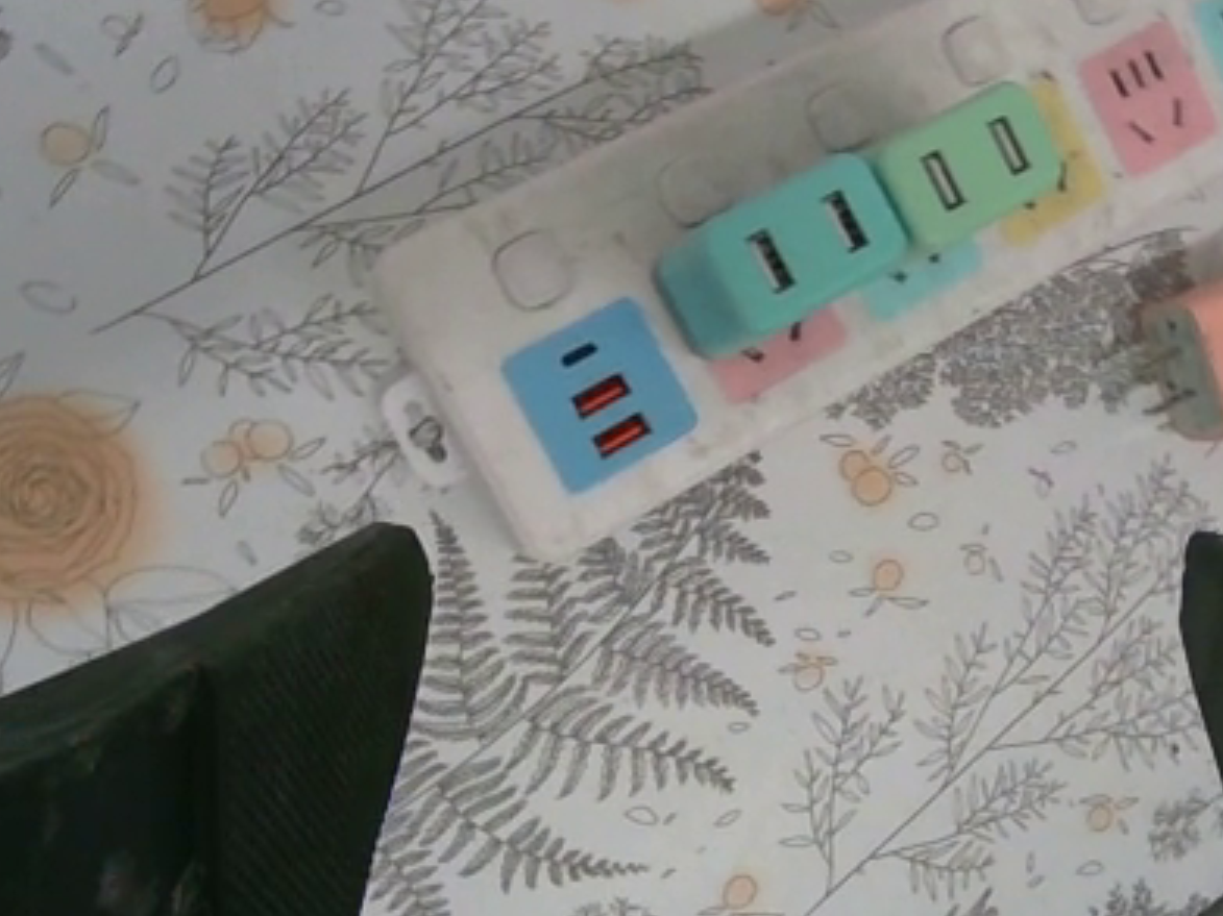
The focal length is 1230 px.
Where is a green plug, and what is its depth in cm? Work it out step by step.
Position in the image: (964, 164)
Edge pixels: (945, 111), (999, 220)
Span in pixels = sqrt((999 - 945)^2 + (220 - 111)^2) = 122 px
Physical span ≈ 2.5 cm
Distance = focal length * physical span / span in pixels = 1230 * 2.5 / 122 = 25.2 cm
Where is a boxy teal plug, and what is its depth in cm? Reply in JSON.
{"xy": [786, 248], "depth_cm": 24.1}
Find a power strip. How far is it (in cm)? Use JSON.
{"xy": [708, 179], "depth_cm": 28.4}
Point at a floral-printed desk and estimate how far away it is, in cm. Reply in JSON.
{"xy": [114, 117], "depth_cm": 27.0}
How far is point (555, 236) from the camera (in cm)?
27.2
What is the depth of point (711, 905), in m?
0.309
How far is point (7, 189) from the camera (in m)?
0.262
